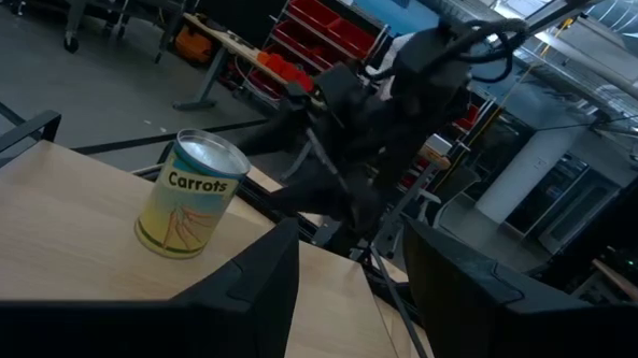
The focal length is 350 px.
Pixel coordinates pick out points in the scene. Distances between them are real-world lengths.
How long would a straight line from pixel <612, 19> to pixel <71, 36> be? 484.3 cm
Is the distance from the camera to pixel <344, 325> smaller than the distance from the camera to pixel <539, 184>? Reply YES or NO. YES
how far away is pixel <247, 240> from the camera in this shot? 40.1 cm
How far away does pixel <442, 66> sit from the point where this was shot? 30.1 cm
